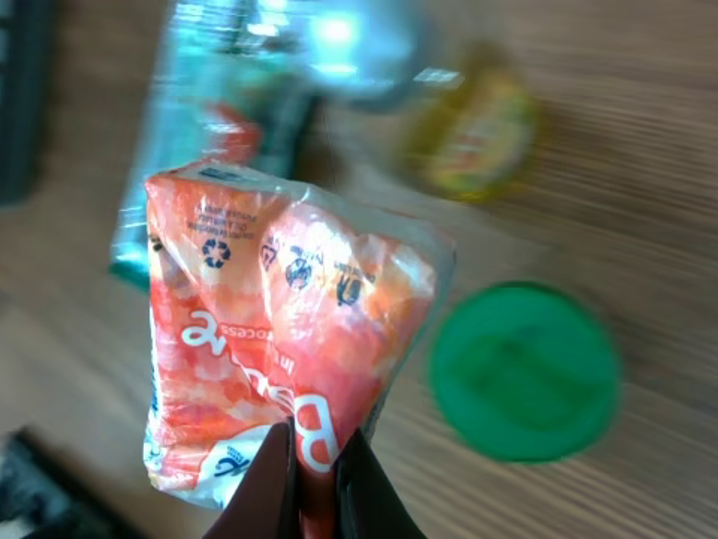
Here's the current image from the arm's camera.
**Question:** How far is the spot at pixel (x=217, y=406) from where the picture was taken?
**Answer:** 11.1 cm

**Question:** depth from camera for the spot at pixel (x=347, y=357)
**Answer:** 8.9 cm

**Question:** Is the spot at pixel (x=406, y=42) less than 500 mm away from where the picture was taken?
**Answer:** yes

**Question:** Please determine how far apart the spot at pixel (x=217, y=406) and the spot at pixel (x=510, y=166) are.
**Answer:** 20.1 cm

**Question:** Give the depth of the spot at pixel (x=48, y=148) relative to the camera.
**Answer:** 42.3 cm

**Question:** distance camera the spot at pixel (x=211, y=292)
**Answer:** 10.4 cm

